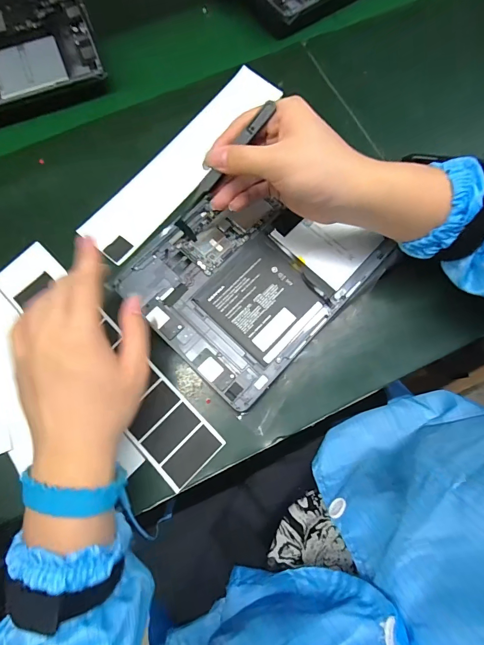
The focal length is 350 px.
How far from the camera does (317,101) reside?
403 millimetres

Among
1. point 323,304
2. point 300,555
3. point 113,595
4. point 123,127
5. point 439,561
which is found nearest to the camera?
point 439,561

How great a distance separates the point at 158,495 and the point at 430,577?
200 millimetres

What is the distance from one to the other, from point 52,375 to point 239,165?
0.645 ft

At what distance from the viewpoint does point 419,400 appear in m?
0.406

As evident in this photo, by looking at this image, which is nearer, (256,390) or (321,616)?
(321,616)

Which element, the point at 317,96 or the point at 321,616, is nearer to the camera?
the point at 321,616

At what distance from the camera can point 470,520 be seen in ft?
0.679

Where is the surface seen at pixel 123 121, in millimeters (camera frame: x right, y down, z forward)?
(-131, -223, 390)

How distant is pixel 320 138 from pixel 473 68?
0.308 metres

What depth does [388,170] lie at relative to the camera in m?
0.259

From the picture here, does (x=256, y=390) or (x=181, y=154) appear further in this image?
(x=181, y=154)

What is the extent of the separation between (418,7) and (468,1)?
55 millimetres

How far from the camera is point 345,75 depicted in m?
0.409

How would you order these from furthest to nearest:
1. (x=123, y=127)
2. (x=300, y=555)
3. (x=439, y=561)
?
(x=123, y=127) > (x=300, y=555) > (x=439, y=561)

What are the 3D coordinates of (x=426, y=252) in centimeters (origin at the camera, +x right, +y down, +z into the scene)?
(15.1, -5.8, 28.8)

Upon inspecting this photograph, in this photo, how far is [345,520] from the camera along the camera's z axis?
308 millimetres

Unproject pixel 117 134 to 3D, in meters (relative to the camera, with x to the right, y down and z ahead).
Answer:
(-0.138, -0.209, 0.391)

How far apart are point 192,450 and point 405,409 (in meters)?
0.254

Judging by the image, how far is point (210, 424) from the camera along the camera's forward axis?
0.308m

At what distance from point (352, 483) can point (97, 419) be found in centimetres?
25.1

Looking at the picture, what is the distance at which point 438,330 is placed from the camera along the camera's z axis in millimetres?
322

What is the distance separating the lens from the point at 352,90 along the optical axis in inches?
15.84
